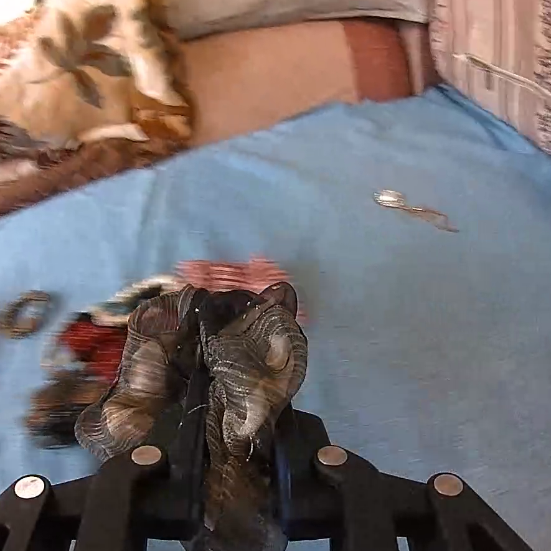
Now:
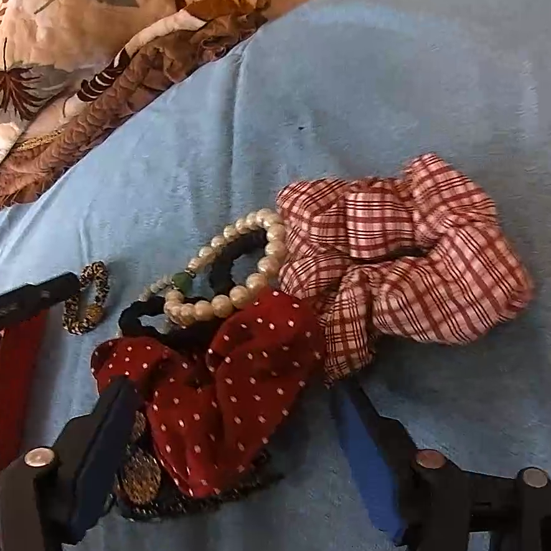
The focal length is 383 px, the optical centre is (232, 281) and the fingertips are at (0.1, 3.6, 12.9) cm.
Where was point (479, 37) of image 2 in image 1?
[321, 193]
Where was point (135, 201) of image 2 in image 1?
[65, 257]
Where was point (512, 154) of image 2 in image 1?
[315, 266]
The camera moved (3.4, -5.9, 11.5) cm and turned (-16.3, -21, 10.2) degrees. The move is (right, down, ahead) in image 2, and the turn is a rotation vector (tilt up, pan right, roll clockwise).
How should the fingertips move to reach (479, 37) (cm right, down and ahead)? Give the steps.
Match in image 1: (321, 193)
Lens distortion: too large to triangulate
Estimated depth ≈ 14.6 cm
Right of the camera ≈ 13.7 cm
Down from the camera ≈ -13.5 cm
From the fingertips = (right, down, depth) − fingertips = (13.7, -13.5, 14.6) − (0.1, 3.6, 12.9) = (13.6, -17.1, 1.7) cm
Between the fingers? no
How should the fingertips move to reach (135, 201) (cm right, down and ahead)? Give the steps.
Match in image 1: (65, 257)
Lens distortion: too large to triangulate
Estimated depth ≈ 29.9 cm
Right of the camera ≈ -7.9 cm
Down from the camera ≈ -6.5 cm
From the fingertips = (right, down, depth) − fingertips = (-7.9, -6.5, 29.9) − (0.1, 3.6, 12.9) = (-8.0, -10.1, 17.0) cm
Between the fingers? no
